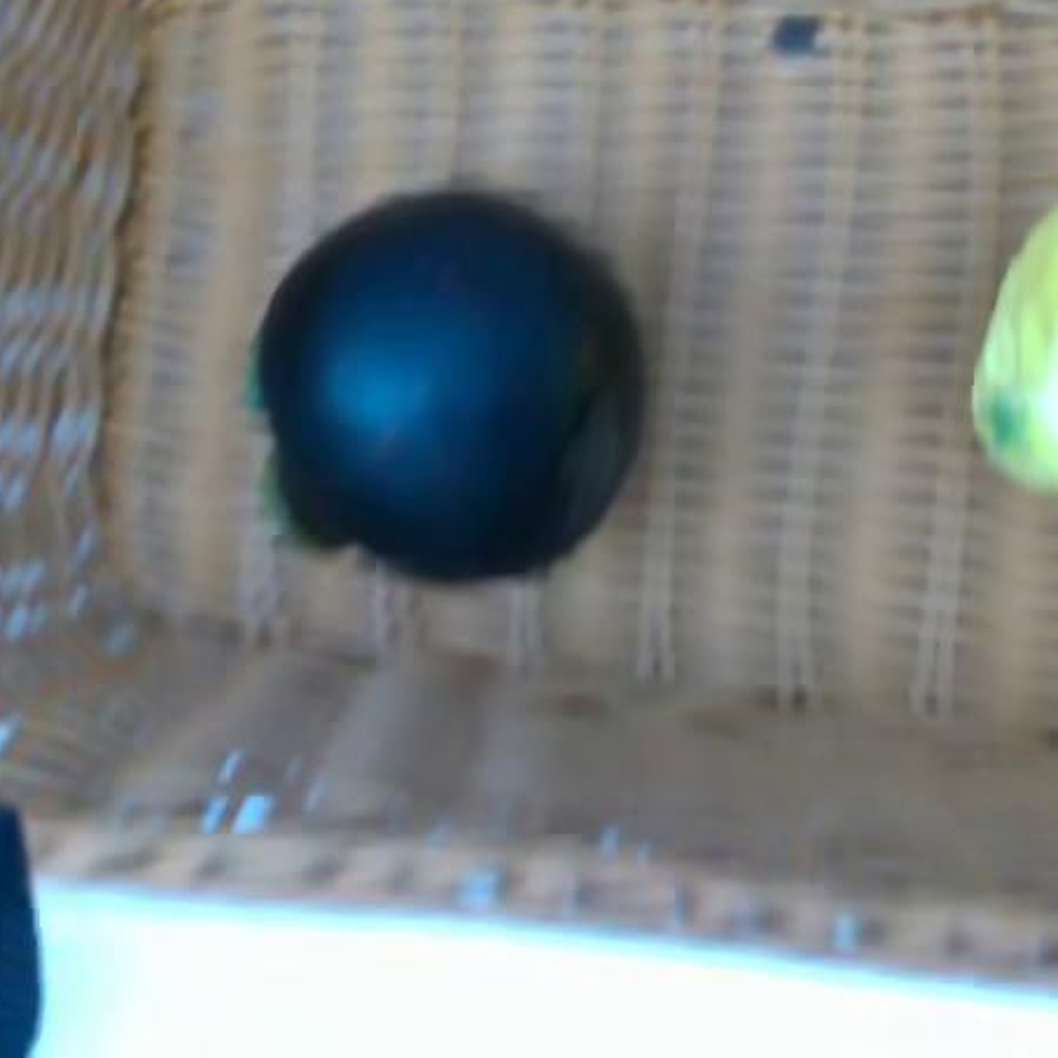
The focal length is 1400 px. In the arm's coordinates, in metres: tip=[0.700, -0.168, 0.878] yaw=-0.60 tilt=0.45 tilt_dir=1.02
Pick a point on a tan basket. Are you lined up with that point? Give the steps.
Tan basket: at (839, 697)
Spot straight below the gripper: (567, 722)
Error right in the image ≈ 0.052 m
Error up in the image ≈ 0.003 m
Image right, in the arm's axes = (cos(yaw), sin(yaw)) = (cos(-0.60), sin(-0.60)) = (0.825, -0.565)
Image up, in the arm's axes = (-sin(yaw), cos(yaw)) = (0.565, 0.825)
Move = error right × image right + error up × image up = 0.052 × (0.825, -0.565) + 0.003 × (0.565, 0.825) = (0.045, -0.027) m
New position = tip + move = (0.700, -0.168) + (0.045, -0.027) = (0.745, -0.195) m
Distance to move = √(0.045² + (-0.027)²) = 0.052 m
Lined up (within 0.02 m)? 0.052 ≥ 0.02, so no
